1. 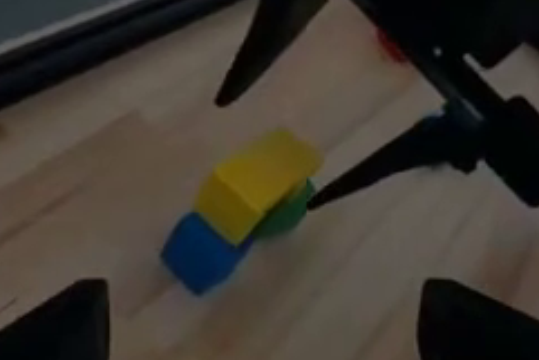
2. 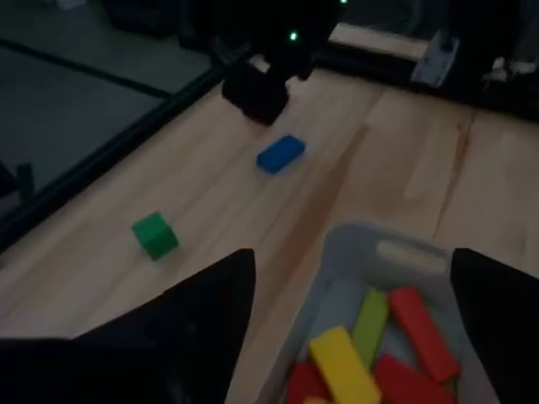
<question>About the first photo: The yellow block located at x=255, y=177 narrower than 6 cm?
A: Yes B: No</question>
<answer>A</answer>
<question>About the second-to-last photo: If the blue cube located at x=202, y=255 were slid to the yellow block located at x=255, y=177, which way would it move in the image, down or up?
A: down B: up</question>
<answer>B</answer>
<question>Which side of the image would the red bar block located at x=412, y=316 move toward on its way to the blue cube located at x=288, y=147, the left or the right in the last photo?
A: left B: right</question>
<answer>A</answer>
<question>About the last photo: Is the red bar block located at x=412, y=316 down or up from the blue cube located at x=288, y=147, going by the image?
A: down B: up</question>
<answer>A</answer>
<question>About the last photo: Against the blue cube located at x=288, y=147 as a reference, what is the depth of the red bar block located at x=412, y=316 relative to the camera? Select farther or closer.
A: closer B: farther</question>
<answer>A</answer>
